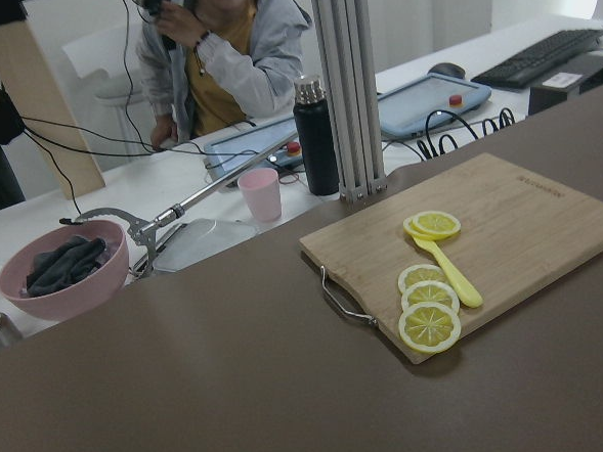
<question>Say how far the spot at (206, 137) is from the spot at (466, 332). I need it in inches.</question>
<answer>32.8</answer>
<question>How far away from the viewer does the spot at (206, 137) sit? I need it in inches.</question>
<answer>44.3</answer>
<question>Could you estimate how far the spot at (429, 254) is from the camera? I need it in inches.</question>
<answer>20.6</answer>
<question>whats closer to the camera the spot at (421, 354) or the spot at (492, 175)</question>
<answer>spot at (421, 354)</answer>
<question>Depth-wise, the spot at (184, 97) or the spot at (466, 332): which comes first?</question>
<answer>spot at (466, 332)</answer>
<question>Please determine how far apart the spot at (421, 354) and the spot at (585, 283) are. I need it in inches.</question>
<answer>7.6</answer>
